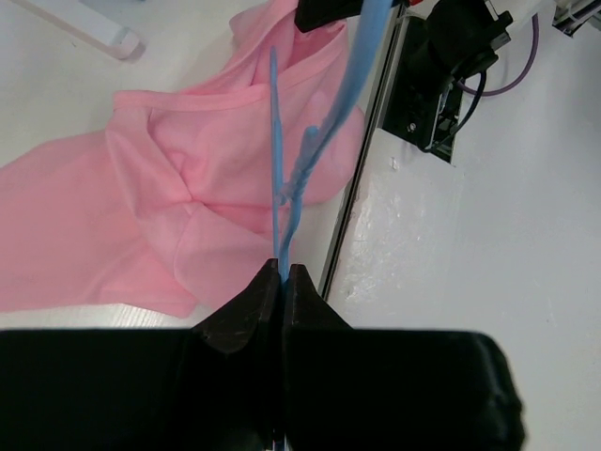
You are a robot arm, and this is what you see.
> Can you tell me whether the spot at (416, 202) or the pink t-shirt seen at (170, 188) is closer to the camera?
pink t-shirt seen at (170, 188)
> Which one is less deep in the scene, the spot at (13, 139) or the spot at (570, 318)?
spot at (13, 139)
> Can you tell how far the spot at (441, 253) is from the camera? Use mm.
481
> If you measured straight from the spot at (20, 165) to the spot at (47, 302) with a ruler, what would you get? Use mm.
137
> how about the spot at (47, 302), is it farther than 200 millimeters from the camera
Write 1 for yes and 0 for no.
1
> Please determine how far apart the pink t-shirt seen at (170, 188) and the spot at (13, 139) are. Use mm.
174
